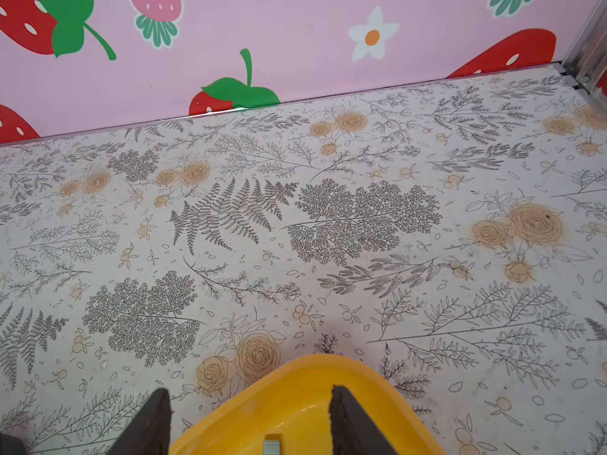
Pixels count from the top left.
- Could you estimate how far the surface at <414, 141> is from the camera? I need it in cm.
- 40 centimeters.
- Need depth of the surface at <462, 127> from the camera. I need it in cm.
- 41 centimeters.
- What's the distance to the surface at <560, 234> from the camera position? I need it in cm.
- 32 centimeters.
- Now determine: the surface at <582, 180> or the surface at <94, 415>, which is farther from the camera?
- The surface at <582, 180>.
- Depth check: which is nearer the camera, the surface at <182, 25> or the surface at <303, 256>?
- The surface at <303, 256>.
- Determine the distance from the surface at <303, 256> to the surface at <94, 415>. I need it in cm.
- 23 centimeters.
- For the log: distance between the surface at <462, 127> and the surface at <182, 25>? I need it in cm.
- 38 centimeters.
